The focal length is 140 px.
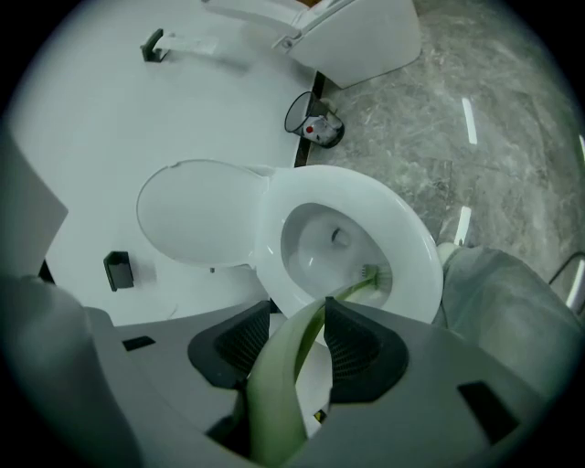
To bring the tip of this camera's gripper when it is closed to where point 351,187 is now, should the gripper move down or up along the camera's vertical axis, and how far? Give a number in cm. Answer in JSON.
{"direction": "up", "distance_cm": 12.4}

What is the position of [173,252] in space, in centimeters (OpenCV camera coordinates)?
(-40.0, 6.3, 37.2)

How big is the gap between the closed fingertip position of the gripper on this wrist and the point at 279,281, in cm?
27.7

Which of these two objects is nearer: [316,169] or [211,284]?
[316,169]

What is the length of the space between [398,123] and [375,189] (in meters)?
0.596

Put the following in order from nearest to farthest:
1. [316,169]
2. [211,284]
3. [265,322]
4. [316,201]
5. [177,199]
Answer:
[265,322], [316,169], [316,201], [177,199], [211,284]

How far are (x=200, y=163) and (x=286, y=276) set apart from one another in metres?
0.414

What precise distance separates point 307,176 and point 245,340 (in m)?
0.285

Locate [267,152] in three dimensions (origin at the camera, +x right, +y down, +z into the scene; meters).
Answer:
(-0.148, -0.467, 0.716)

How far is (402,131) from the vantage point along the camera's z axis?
0.408 metres

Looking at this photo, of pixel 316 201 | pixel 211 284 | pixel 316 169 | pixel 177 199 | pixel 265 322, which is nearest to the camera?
pixel 265 322

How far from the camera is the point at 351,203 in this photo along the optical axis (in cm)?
20.9

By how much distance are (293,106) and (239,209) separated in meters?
0.756

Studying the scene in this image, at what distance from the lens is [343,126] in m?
0.632

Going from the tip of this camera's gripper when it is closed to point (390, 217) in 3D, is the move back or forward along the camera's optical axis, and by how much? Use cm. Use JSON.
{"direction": "forward", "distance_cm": 5.2}

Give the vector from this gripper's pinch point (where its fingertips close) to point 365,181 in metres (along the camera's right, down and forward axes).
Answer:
(0.109, -0.127, 0.070)

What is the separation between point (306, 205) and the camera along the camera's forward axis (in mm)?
339

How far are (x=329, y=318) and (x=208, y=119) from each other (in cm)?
85.0

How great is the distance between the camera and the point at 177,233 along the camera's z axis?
14.53 inches

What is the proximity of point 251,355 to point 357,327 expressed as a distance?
0.083 metres

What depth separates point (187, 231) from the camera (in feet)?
1.254

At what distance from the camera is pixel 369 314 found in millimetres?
74

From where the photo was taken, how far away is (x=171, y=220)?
1.150 ft

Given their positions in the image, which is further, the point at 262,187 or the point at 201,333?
the point at 262,187

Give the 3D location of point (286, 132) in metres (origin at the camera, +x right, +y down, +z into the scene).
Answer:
(-0.041, -0.625, 0.734)

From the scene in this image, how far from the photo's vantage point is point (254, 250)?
19.01 inches

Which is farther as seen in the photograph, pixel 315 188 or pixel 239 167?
pixel 239 167
